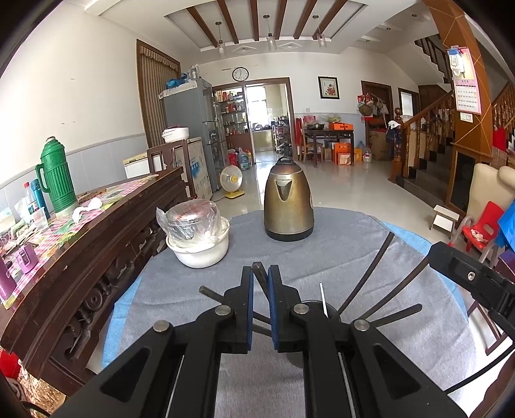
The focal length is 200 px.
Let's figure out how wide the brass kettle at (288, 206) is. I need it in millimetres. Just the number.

135

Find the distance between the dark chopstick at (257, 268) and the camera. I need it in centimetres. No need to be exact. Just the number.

13

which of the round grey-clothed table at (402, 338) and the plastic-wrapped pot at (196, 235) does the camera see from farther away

plastic-wrapped pot

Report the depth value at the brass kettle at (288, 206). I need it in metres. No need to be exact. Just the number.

0.52

